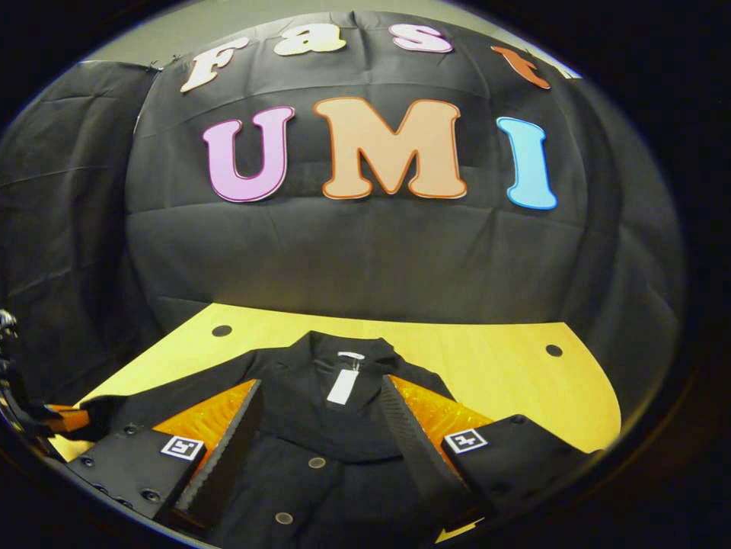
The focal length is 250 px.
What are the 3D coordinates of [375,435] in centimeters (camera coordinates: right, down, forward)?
(2.6, 23.4, 26.7)

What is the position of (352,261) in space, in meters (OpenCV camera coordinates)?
(-0.033, -0.040, 0.647)

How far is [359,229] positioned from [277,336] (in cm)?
35.7

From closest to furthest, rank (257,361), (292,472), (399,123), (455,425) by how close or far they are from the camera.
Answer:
(455,425)
(292,472)
(257,361)
(399,123)

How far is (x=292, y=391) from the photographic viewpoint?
0.34 meters

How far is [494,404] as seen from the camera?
13.46 inches

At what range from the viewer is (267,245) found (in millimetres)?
634

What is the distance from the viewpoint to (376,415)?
0.30 metres

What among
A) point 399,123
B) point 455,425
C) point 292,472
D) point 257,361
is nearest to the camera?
point 455,425

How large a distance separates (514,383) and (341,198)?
23.99 inches

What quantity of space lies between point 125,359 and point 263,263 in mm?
696

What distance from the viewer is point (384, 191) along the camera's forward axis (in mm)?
594

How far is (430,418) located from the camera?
91 millimetres

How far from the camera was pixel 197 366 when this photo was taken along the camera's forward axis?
386 millimetres

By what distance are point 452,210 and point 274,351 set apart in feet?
1.84

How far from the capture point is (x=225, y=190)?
57.0 centimetres

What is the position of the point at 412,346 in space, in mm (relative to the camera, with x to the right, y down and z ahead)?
(110, 177, 536)

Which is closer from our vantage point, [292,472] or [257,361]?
[292,472]

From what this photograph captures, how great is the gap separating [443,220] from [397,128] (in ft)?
0.96

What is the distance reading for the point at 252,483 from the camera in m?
0.16

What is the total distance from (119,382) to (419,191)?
2.749 feet

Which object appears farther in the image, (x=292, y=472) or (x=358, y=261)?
(x=358, y=261)
